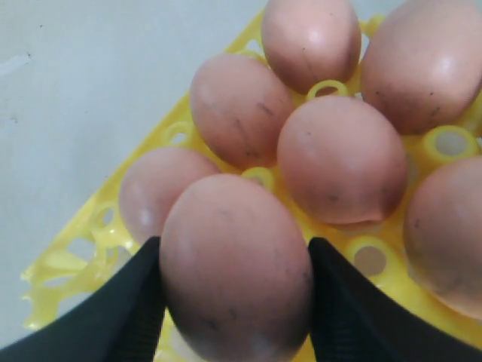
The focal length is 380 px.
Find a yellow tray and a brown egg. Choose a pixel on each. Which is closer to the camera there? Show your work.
Yellow tray: at (83, 260), depth ≈ 18.7 cm
Brown egg: at (235, 264), depth ≈ 8.7 cm
Compare the depths: 8.7 < 18.7
Closer: brown egg
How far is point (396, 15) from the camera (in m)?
0.131
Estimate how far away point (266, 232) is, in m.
0.091
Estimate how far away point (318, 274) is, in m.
0.105
